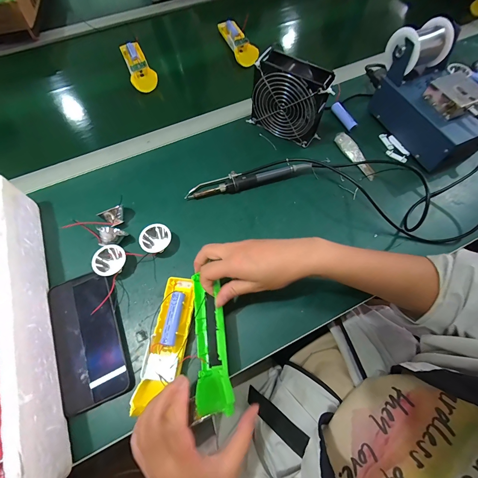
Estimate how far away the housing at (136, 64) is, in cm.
57.0
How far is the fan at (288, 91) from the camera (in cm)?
45.4
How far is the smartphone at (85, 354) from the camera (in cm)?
34.6
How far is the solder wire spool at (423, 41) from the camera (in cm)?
44.6
